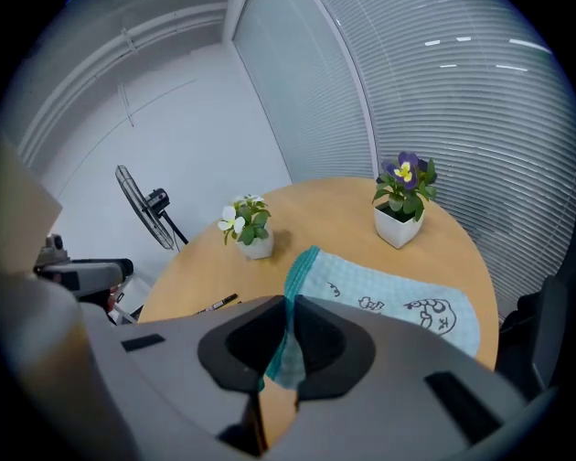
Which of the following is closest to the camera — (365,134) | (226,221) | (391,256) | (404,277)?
(404,277)

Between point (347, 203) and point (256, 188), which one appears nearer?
point (347, 203)

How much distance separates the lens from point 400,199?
6.35 inches

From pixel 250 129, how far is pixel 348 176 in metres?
1.144

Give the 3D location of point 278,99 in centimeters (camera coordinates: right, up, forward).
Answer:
(-8.4, 114.4, 92.5)

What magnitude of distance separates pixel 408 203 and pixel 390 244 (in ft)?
0.313

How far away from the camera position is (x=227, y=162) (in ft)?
4.252

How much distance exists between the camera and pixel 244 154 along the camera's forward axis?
132.3cm

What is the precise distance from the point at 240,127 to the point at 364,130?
124.2 centimetres

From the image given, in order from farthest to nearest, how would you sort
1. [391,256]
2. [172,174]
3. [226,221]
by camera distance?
1. [172,174]
2. [226,221]
3. [391,256]

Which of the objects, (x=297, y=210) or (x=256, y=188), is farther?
(x=256, y=188)

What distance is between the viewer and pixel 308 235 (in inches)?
13.19

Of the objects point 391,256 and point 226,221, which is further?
point 226,221

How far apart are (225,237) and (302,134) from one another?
108.4cm

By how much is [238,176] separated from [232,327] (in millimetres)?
1557

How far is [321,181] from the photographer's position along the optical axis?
607 mm

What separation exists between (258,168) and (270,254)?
136.0 centimetres

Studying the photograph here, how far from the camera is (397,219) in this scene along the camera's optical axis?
181mm

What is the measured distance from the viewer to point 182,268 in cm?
44.4

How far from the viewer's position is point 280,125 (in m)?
1.146

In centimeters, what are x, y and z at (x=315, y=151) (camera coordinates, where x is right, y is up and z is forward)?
(21.9, 61.8, 97.8)

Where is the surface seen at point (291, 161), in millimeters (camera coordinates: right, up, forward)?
(34, 730, 1365)

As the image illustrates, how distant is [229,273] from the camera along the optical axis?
0.329 m
